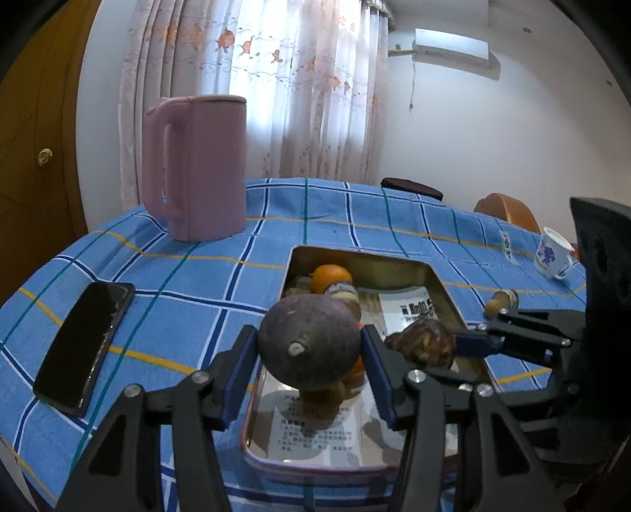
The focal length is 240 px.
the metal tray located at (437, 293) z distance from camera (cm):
21
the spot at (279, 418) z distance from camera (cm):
13
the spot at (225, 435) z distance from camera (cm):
12
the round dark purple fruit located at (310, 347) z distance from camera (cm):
9
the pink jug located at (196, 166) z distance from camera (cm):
28
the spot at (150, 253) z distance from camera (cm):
28
